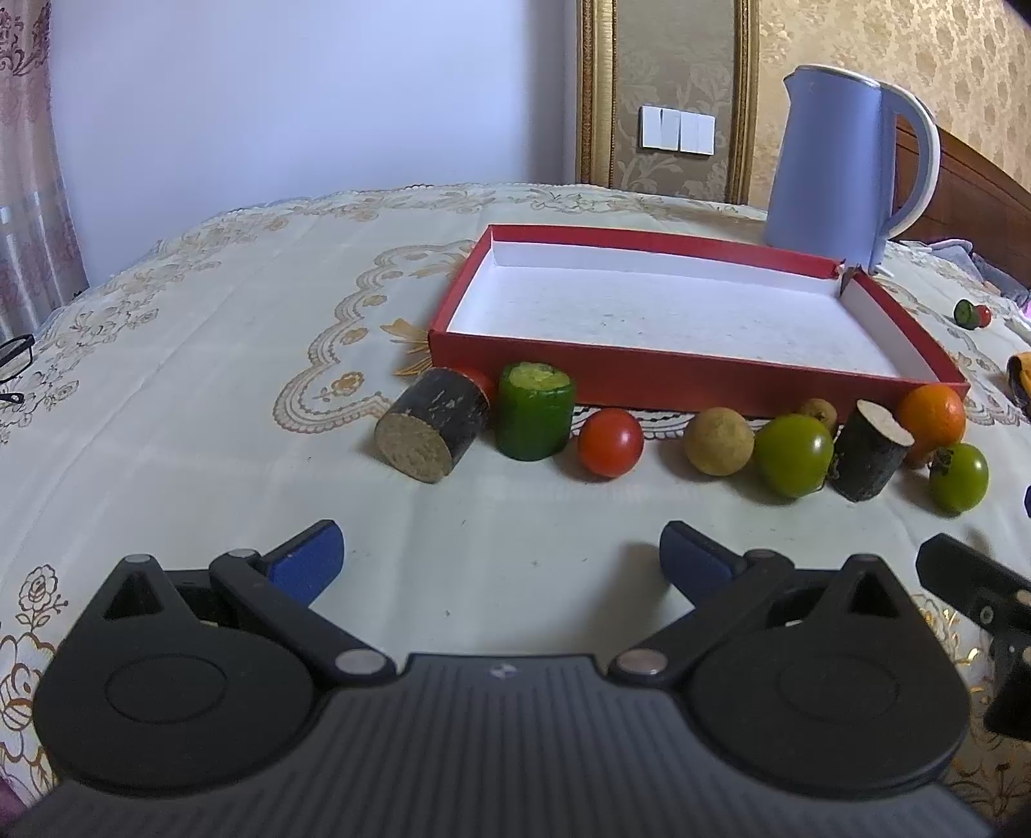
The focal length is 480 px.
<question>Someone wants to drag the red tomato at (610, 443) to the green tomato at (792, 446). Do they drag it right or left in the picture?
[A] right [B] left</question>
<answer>[A] right</answer>
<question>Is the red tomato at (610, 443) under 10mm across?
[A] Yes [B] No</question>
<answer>[B] No</answer>
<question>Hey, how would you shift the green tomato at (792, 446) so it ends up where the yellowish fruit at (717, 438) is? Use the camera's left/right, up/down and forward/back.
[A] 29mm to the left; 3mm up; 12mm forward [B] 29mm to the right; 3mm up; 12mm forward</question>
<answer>[A] 29mm to the left; 3mm up; 12mm forward</answer>
